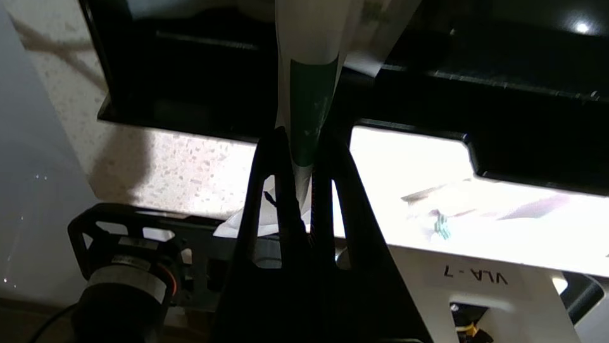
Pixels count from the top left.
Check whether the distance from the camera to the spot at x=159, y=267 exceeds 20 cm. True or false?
true
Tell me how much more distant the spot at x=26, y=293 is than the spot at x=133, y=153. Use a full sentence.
The spot at x=26, y=293 is farther from the camera than the spot at x=133, y=153 by 124 cm.
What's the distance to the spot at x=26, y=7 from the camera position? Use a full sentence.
Looking through the camera, the spot at x=26, y=7 is about 15 cm away.
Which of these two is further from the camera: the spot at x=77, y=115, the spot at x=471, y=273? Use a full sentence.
Looking at the spot at x=77, y=115 and the spot at x=471, y=273, the one further back is the spot at x=471, y=273.
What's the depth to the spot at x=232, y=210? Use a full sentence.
The range from the camera to the spot at x=232, y=210 is 28 cm.
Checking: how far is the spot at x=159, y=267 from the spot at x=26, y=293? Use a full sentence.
The Euclidean distance from the spot at x=159, y=267 to the spot at x=26, y=293 measures 145 cm.
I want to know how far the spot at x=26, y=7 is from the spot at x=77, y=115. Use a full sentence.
From the spot at x=26, y=7 to the spot at x=77, y=115 it is 8 cm.
